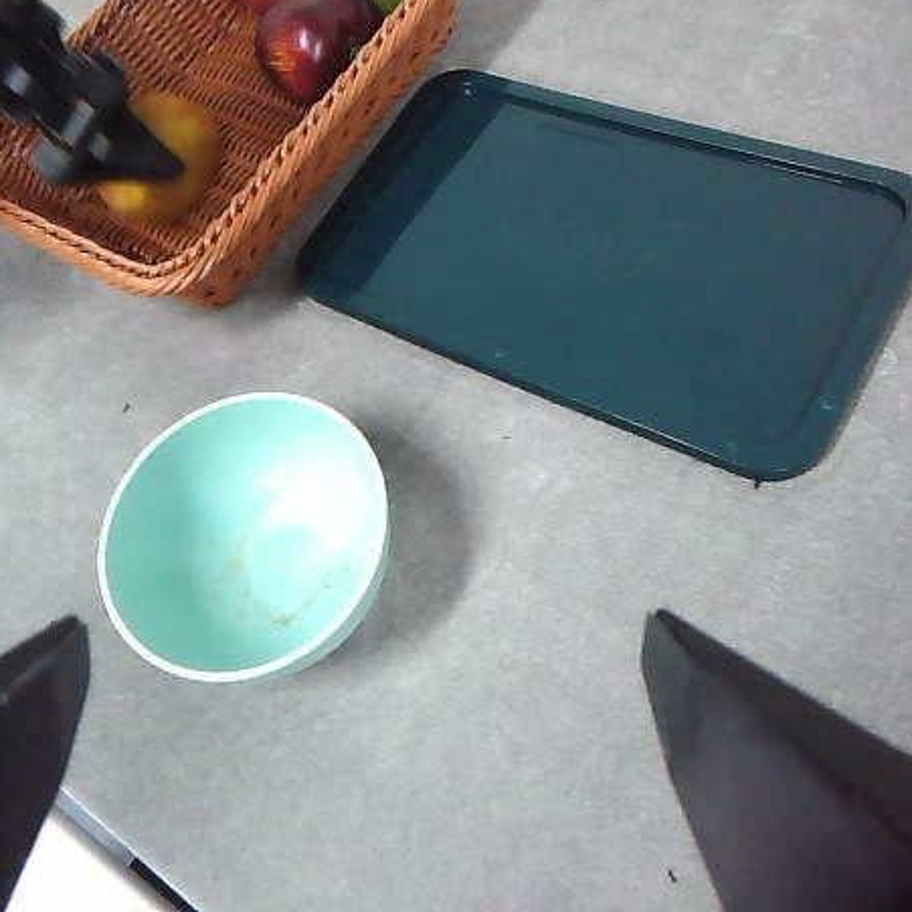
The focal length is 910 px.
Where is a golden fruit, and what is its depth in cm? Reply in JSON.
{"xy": [183, 128], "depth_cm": 49.1}
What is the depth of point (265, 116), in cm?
53.6
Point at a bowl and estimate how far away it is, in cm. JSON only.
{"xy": [247, 530], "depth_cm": 41.2}
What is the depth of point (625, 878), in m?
0.314
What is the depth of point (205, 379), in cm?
46.9
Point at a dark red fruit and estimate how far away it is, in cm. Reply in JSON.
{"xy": [316, 33], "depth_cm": 47.2}
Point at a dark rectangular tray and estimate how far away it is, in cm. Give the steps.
Pixel: (625, 263)
Edges: (378, 146), (882, 349)
Size in pixels = sqrt((882 - 378)**2 + (349 - 146)**2) = 543 px
Real size ~ 27.1 cm
Distance from the camera = focal length * real size / size in pixels = 910 * 27.1 / 543 = 45.4 cm
